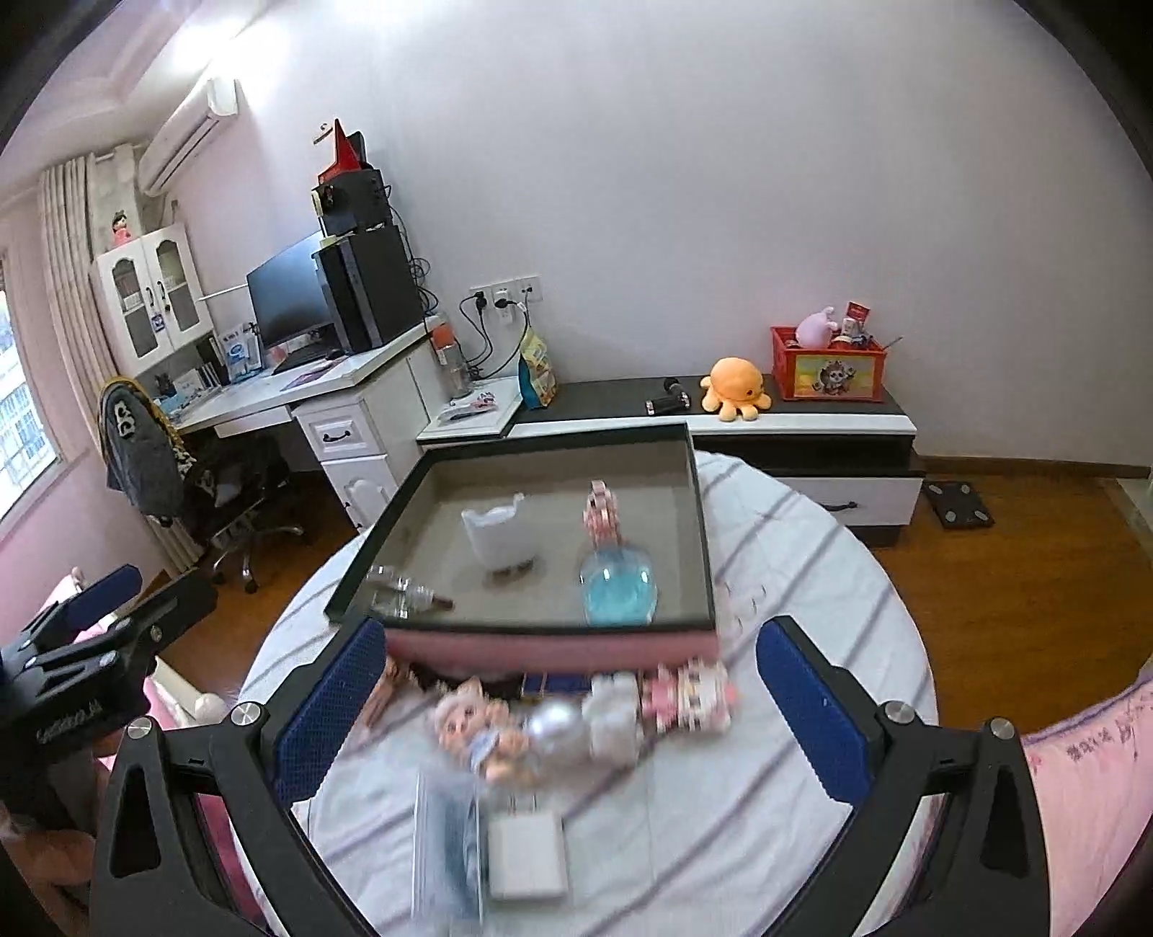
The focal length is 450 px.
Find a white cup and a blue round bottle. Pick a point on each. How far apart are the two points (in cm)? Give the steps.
White cup: pixel (496, 538), depth: about 35.3 cm
Blue round bottle: pixel (620, 591), depth: about 31.8 cm
Offset in the image plane: about 10.2 cm
Depth offset = 35.3 - 31.8 = 3.5 cm
Straight-line distance = sqrt(offset in the image plane^2 + depth offset^2) = sqrt(10.2^2 + 3.5^2) = 10.8 cm
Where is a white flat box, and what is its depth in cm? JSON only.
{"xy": [527, 854], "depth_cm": 17.2}
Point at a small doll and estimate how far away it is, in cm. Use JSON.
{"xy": [480, 728], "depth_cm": 23.3}
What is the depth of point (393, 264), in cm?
120.9
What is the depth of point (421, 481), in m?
0.454
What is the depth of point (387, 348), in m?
1.176
